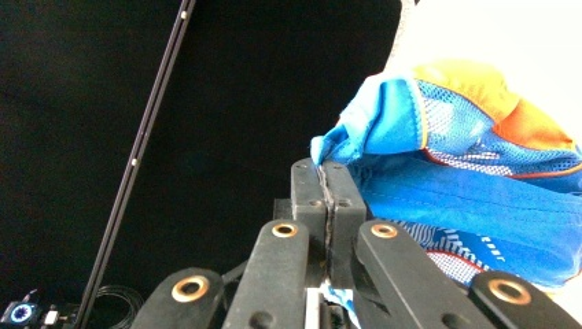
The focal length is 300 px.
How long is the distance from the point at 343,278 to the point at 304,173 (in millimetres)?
40

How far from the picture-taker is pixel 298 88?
1.181 meters

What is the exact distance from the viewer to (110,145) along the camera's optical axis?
40.42 inches

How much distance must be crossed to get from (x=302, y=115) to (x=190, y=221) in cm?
62.8

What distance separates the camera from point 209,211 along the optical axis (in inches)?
48.07

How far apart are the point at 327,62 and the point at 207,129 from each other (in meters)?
0.537

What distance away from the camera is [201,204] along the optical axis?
1201mm

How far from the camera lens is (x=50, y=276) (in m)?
1.091

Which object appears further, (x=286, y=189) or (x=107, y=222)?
(x=286, y=189)

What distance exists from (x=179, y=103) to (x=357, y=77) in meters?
0.715

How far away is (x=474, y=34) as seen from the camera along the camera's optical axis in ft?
1.435

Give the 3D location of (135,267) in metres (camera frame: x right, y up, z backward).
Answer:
(-0.625, -0.416, -1.198)

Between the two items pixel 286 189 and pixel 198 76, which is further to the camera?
pixel 286 189

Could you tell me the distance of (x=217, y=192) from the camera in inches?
47.57

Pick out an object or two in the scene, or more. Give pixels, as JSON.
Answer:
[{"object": "blue cloth", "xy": [479, 185]}]

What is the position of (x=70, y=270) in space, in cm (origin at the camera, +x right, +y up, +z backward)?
(-82.0, -39.6, -110.6)

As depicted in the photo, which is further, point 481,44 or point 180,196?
point 180,196

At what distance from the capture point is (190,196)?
3.866ft
